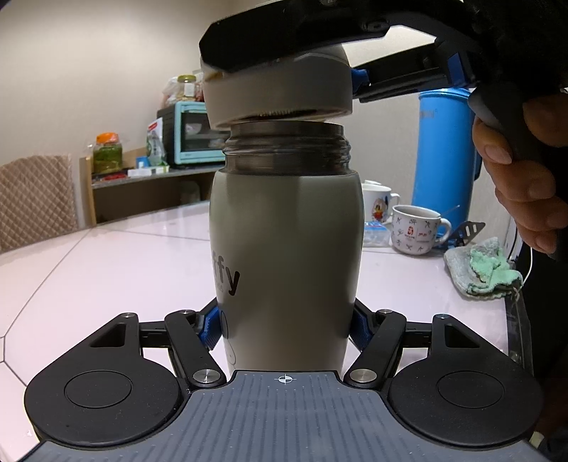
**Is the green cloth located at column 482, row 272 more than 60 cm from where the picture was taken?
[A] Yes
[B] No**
B

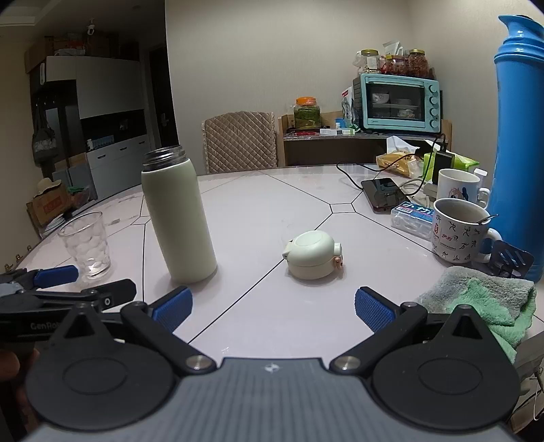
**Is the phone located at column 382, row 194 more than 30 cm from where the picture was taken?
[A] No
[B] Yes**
B

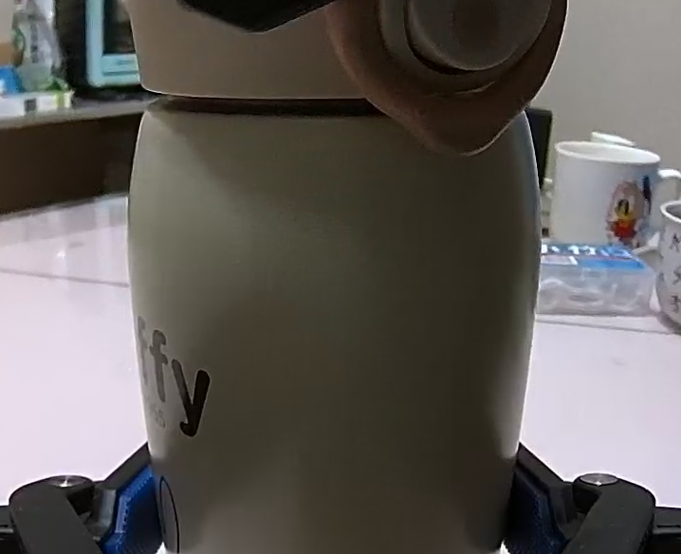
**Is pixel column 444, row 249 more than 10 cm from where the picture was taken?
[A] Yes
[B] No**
B

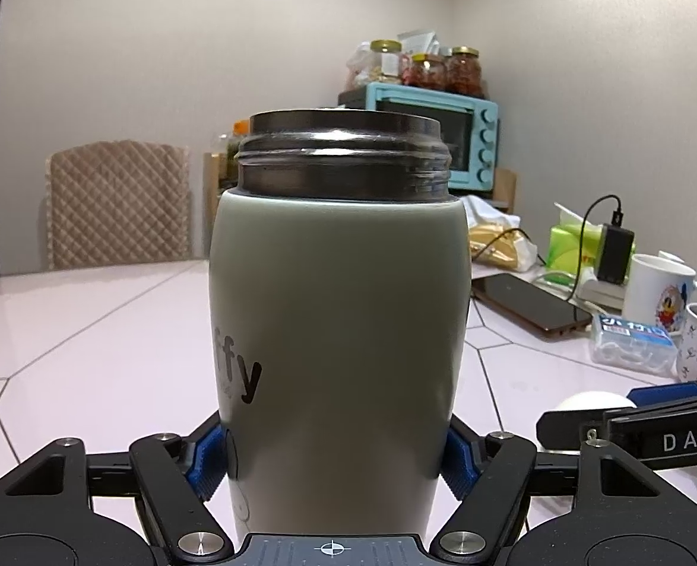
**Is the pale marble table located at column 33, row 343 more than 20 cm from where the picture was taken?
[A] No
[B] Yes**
B

